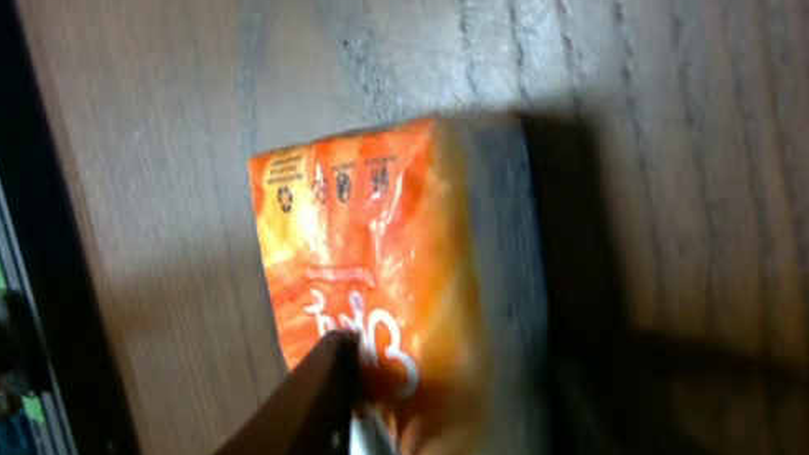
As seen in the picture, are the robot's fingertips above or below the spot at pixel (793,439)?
above

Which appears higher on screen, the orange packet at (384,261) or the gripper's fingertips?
the orange packet at (384,261)

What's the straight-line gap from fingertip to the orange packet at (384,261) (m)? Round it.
0.03

